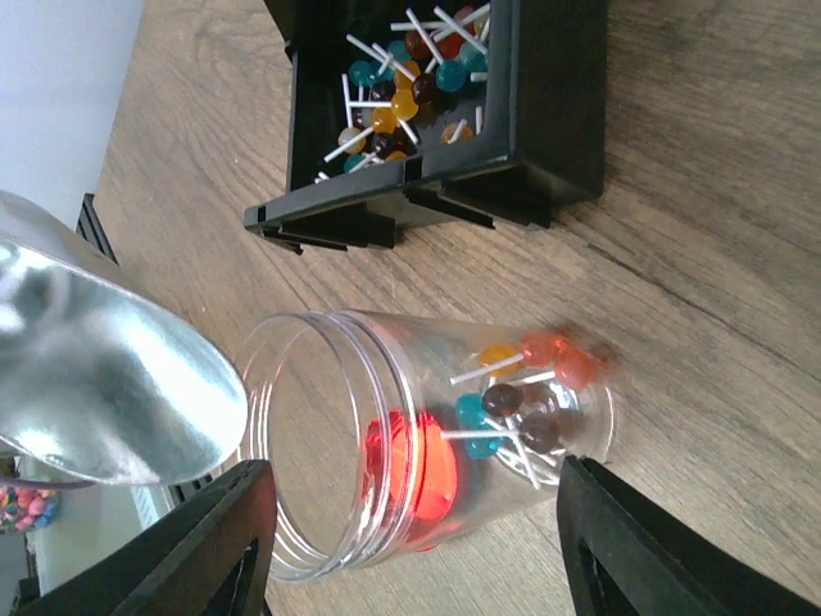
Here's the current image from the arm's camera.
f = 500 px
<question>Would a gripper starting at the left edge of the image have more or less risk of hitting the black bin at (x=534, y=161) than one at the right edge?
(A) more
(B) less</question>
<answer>B</answer>
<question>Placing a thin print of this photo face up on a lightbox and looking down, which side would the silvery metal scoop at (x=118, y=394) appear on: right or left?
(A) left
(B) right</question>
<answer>A</answer>
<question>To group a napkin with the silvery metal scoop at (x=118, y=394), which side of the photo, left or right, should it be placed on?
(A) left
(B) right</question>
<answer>A</answer>
